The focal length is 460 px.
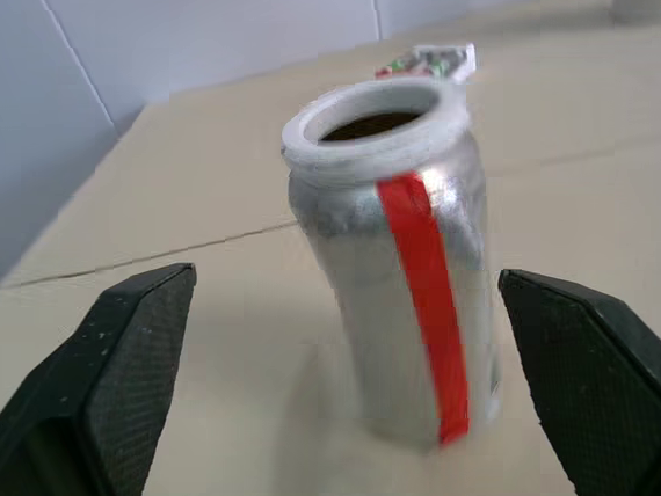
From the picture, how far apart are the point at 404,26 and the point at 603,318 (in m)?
0.599

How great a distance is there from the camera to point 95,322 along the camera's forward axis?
0.220ft

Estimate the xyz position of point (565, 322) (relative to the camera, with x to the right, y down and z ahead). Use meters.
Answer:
(0.040, 0.013, 0.077)

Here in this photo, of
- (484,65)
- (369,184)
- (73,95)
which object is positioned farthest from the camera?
(73,95)

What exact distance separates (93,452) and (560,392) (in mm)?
72

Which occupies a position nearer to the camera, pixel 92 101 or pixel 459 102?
pixel 459 102

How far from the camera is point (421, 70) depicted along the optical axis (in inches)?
17.68

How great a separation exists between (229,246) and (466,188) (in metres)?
0.193

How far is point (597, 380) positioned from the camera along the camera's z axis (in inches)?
2.69

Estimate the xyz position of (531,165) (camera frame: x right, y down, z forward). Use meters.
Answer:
(0.111, -0.046, 0.256)

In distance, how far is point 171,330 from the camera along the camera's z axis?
83 millimetres

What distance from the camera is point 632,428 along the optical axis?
0.062m

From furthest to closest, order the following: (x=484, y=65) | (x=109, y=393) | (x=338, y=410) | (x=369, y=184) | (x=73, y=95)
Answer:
1. (x=73, y=95)
2. (x=484, y=65)
3. (x=338, y=410)
4. (x=369, y=184)
5. (x=109, y=393)

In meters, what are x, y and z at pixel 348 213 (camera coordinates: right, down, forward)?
(0.004, -0.008, 0.103)

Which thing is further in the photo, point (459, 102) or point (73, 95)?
point (73, 95)

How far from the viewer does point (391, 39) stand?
0.587 meters

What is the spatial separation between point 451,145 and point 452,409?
0.259 feet

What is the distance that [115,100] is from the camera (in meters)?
0.657

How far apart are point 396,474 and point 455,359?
39 mm

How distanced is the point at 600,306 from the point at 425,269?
1.60 inches

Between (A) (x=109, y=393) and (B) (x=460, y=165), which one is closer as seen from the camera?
(A) (x=109, y=393)

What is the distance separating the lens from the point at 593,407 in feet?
0.227

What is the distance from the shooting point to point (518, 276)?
9.5cm
